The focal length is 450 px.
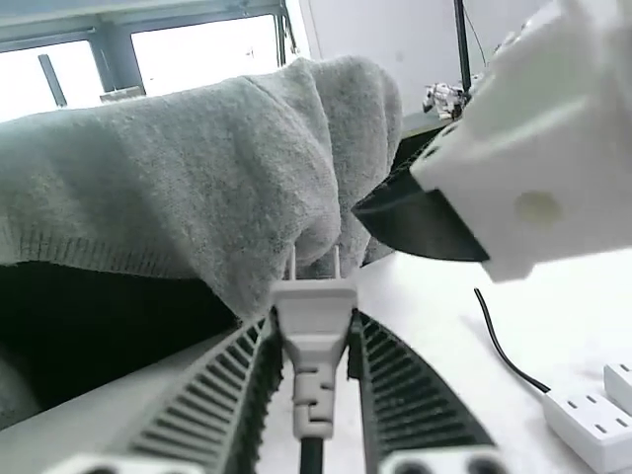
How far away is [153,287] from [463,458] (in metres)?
0.382

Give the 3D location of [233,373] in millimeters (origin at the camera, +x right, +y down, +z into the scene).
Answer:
(-17, 32, 102)

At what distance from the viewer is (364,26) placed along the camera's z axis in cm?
220.6

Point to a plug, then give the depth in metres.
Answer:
[314,307], 0.125 metres

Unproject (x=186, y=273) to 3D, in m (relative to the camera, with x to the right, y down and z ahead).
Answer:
(-0.106, 0.035, 0.396)

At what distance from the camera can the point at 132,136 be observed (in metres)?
0.331

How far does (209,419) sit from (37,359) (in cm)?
41.1

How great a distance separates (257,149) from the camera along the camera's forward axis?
33.5 centimetres

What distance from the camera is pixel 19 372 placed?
40.8 cm

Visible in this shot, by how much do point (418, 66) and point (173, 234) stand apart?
231.7 centimetres

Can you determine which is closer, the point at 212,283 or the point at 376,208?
the point at 376,208

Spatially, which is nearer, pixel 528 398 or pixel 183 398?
pixel 183 398

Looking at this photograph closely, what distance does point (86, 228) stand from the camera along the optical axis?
35.2 centimetres

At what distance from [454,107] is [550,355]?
1.798 metres

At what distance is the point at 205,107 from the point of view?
338 mm

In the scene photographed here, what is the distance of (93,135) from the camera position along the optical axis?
32.8cm

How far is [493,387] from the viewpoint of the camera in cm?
27.8

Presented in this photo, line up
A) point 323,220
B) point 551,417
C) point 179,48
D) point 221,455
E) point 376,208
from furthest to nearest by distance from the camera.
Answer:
point 179,48 → point 323,220 → point 551,417 → point 376,208 → point 221,455
